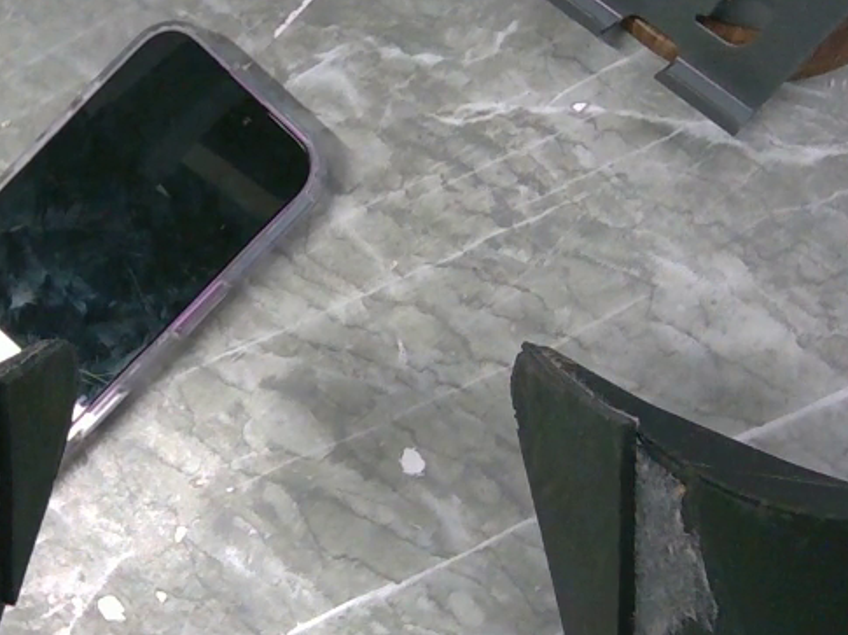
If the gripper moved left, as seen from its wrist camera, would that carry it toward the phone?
yes

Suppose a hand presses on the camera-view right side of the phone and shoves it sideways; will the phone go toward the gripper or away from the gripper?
away from the gripper

